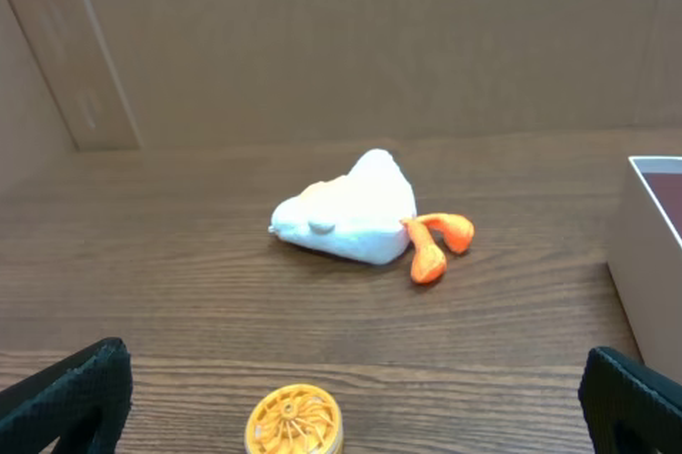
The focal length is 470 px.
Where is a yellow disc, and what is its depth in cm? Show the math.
Pixel: (296, 417)
Opposite edges: (250, 419), (340, 419)
Size in the image = 340 − 250 = 90 px
Actual size ≈ 4.9 cm
Distance from the camera = focal length × actual size ÷ size in the image = 470 × 4.9 ÷ 90 = 25.6 cm
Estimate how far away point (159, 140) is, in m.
0.665
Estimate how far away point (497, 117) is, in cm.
58.9
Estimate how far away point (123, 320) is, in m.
0.359
